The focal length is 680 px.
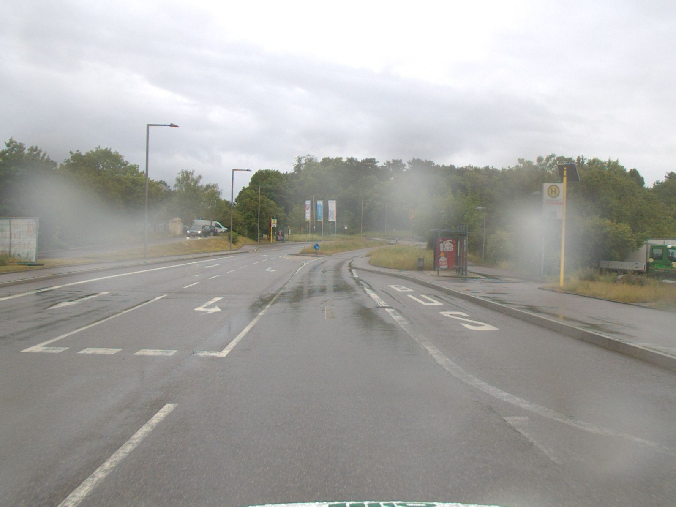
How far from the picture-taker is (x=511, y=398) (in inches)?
262

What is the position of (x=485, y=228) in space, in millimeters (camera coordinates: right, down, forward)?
(12340, -1988, 56975)

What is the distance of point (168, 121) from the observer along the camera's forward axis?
4357 cm

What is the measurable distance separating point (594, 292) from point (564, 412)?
13916 millimetres

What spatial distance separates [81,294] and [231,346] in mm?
8749

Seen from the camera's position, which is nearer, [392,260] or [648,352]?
[648,352]

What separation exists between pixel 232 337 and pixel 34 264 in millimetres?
17975

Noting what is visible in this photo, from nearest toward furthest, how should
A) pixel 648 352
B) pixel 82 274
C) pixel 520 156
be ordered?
1. pixel 648 352
2. pixel 82 274
3. pixel 520 156

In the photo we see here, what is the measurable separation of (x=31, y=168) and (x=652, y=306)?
40.6 m

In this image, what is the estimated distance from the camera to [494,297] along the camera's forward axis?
59.0ft

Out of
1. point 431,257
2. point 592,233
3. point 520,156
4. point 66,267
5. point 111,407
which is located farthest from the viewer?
point 520,156

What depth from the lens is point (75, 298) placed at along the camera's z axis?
15627mm

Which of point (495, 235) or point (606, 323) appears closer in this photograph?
point (606, 323)

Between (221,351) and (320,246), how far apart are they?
68448 millimetres

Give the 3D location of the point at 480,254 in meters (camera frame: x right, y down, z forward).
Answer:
(12.24, 0.03, 58.37)

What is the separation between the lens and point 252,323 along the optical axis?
12.5 metres

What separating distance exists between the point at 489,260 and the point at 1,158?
3440 cm

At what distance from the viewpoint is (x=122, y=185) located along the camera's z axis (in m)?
64.1

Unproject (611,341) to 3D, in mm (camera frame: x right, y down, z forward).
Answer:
(4267, 1302, 10588)

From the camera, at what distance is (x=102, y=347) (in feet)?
30.6

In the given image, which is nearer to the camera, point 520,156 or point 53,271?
point 53,271

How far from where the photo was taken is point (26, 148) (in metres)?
46.5

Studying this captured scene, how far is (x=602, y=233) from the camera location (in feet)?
131
